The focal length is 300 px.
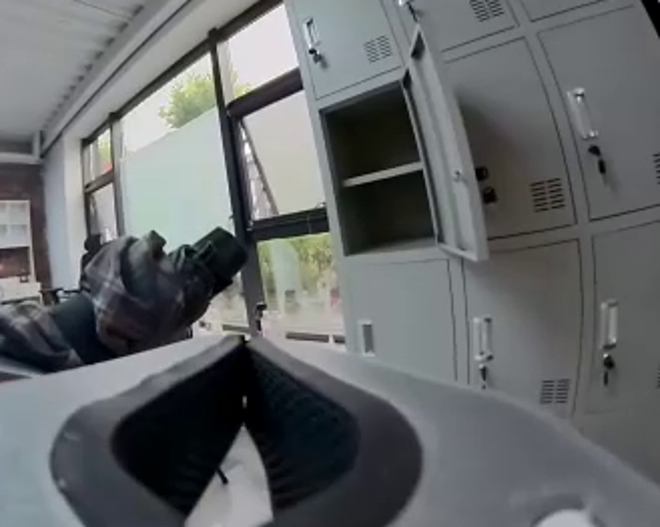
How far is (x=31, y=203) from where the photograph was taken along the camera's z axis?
9.290 feet

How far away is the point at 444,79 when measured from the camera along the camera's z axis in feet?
1.525

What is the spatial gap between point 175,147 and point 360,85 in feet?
6.678

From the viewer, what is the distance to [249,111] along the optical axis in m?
1.775

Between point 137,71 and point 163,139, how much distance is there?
680mm

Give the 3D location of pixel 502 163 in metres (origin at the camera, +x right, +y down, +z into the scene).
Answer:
(0.398, -0.204, 0.657)

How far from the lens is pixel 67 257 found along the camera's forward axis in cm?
293.0

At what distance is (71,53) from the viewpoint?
1585 millimetres

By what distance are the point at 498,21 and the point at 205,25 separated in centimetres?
202.1

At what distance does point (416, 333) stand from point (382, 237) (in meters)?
0.486

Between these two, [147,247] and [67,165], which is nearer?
[147,247]

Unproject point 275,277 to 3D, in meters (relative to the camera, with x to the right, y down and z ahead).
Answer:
(-0.355, 0.100, 2.044)

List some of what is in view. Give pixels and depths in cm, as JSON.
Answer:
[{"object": "umbrella", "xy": [127, 287], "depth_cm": 14.1}]

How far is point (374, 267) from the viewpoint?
32.96 inches

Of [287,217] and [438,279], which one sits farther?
[287,217]

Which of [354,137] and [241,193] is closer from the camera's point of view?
[354,137]

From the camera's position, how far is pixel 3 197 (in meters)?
2.475

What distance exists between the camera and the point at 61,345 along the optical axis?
118mm
